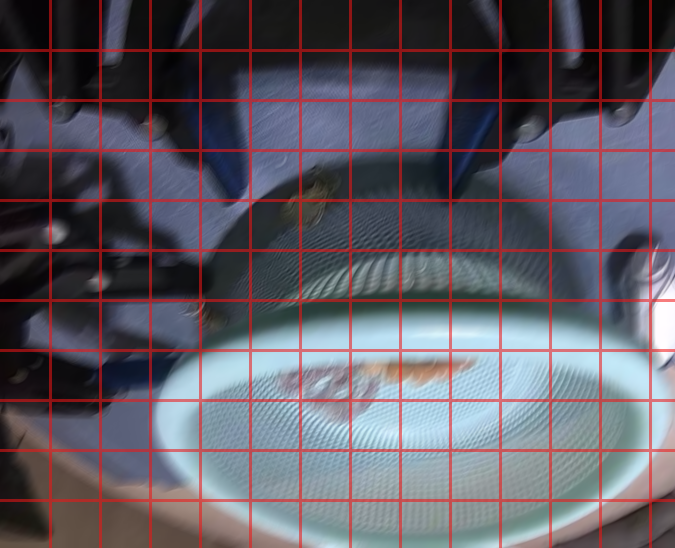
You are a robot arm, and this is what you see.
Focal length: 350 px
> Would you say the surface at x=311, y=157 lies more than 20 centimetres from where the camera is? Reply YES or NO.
NO.
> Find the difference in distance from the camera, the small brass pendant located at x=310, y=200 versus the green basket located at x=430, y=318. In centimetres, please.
That's about 6.4 centimetres.
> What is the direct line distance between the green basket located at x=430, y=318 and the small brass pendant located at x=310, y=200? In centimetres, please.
Looks like 7.6 centimetres.
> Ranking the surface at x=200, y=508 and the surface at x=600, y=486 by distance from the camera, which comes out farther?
The surface at x=200, y=508 sits farther back.
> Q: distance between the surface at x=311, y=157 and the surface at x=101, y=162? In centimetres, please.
That's roughly 9.3 centimetres.
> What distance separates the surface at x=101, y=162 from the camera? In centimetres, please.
11.7 centimetres or so.
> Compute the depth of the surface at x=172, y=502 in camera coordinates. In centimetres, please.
43.6 centimetres.
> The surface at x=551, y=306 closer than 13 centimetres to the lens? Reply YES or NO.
YES.
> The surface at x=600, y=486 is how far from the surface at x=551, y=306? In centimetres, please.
Just about 12.9 centimetres.
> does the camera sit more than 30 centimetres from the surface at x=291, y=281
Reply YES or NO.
NO.
